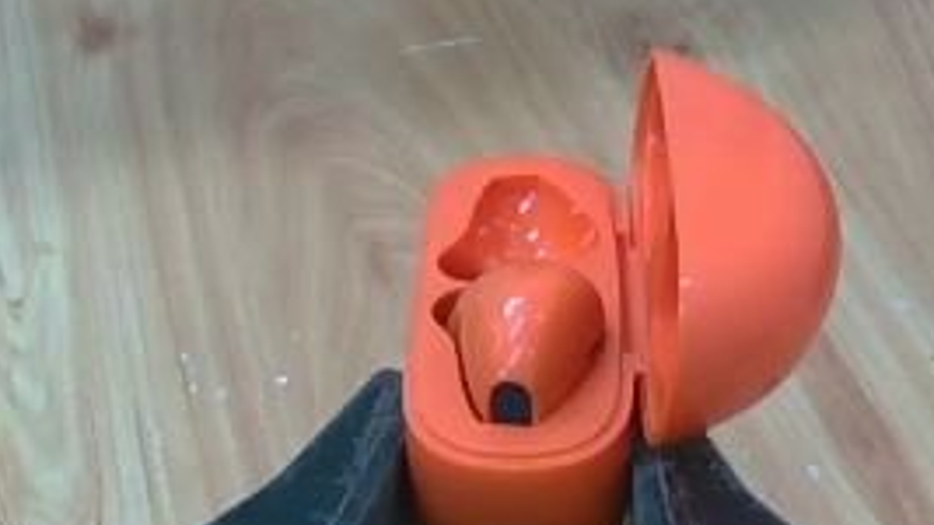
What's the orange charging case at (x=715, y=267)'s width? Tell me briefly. 0.05 m wide.
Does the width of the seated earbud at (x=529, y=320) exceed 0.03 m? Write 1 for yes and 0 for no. 0
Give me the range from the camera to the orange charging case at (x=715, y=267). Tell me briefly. Maybe 0.11 m.
